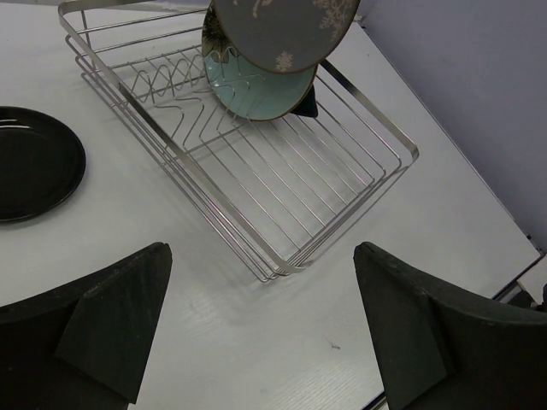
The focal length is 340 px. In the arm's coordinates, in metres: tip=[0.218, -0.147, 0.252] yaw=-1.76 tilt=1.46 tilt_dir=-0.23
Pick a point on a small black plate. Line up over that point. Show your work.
Small black plate: at (43, 155)
Where the gripper would land: (185, 345)
Gap right in the picture ≈ -0.191 m
Gap up in the picture ≈ 0.190 m
Picture right, in the arm's axes = (cos(yaw), sin(yaw)) = (cos(-1.76), sin(-1.76)) = (-0.188, -0.982)
Picture up, in the arm's axes = (-sin(yaw), cos(yaw)) = (0.982, -0.188)
Move = gap right · picture right + gap up · picture up = -0.191 · (-0.188, -0.982) + 0.190 · (0.982, -0.188) = (0.222, 0.152) m
New position = tip + move = (0.218, -0.147) + (0.222, 0.152) = (0.440, 0.005) m
Distance to move = √(0.222² + 0.152²) = 0.269 m
Lined up before moving (within 0.02 m)? 0.269 ≥ 0.02, so no
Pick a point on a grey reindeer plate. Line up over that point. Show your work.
Grey reindeer plate: at (285, 36)
Where the gripper would land: (185, 345)
Gap right in the picture ≈ 0.053 m
Gap up in the picture ≈ 0.332 m
Picture right, in the arm's axes = (cos(yaw), sin(yaw)) = (cos(-1.76), sin(-1.76)) = (-0.188, -0.982)
Picture up, in the arm's axes = (-sin(yaw), cos(yaw)) = (0.982, -0.188)
Move = gap right · picture right + gap up · picture up = 0.053 · (-0.188, -0.982) + 0.332 · (0.982, -0.188) = (0.316, -0.114) m
New position = tip + move = (0.218, -0.147) + (0.316, -0.114) = (0.534, -0.261) m
Distance to move = √(0.316² + (-0.114)²) = 0.336 m
Lined up before moving (within 0.02 m)? 0.336 ≥ 0.02, so no
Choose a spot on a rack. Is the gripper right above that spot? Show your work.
Rack: at (282, 185)
Where the gripper would land: (185, 345)
Gap right in the picture ≈ 0.111 m
Gap up in the picture ≈ 0.232 m
Picture right, in the arm's axes = (cos(yaw), sin(yaw)) = (cos(-1.76), sin(-1.76)) = (-0.188, -0.982)
Picture up, in the arm's axes = (-sin(yaw), cos(yaw)) = (0.982, -0.188)
Move = gap right · picture right + gap up · picture up = 0.111 · (-0.188, -0.982) + 0.232 · (0.982, -0.188) = (0.207, -0.153) m
New position = tip + move = (0.218, -0.147) + (0.207, -0.153) = (0.425, -0.300) m
Distance to move = √(0.207² + (-0.153)²) = 0.257 m
Lined up (within 0.02 m)? 0.257 ≥ 0.02, so no
